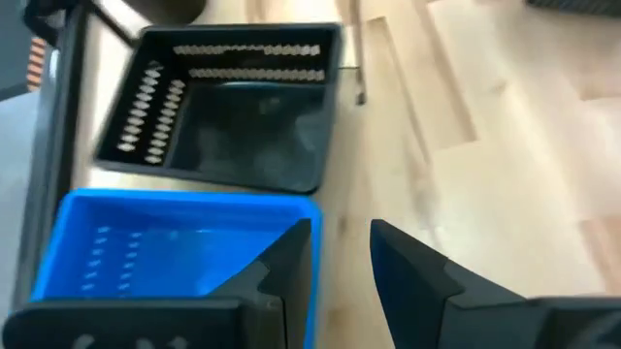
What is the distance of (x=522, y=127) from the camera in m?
0.265

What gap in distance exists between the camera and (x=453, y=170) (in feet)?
0.876

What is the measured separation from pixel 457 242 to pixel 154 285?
9.43 inches

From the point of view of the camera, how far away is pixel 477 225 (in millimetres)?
251

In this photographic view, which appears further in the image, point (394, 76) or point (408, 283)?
point (394, 76)

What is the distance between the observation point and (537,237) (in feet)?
0.787

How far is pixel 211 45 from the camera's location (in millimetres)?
240

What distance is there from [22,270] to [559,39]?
21.98 inches

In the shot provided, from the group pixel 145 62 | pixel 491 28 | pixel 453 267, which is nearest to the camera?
pixel 453 267

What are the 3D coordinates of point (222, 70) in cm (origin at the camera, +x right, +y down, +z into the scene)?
(-7.8, -9.2, 27.0)

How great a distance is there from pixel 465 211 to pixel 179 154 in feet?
0.809

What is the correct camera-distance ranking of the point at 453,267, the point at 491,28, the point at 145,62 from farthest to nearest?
the point at 491,28
the point at 145,62
the point at 453,267

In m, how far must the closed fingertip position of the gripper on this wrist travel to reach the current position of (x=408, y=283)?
0.039

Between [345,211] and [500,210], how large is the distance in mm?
124

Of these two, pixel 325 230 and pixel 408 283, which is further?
pixel 325 230

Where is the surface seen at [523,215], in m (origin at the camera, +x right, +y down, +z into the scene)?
(0.166, 0.030, 0.246)

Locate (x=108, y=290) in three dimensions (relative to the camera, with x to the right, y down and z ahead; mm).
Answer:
(-150, 82, 227)

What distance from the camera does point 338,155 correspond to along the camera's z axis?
0.291 metres

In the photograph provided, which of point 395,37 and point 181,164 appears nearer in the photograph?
point 181,164

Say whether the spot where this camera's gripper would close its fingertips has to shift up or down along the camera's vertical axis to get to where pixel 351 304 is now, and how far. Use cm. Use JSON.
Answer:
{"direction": "down", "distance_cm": 8.3}

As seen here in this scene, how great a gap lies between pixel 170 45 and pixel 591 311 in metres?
0.282

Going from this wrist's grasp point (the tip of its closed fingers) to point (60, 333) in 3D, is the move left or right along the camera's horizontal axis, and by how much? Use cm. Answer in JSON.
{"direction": "left", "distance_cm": 3.9}

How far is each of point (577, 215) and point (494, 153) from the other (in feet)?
0.246

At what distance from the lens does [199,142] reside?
27.7 centimetres

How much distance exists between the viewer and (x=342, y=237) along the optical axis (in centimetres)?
26.9

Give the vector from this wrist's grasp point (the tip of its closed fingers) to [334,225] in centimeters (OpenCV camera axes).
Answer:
(0.8, 2.2, 16.3)

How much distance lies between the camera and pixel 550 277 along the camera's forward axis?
0.757 ft
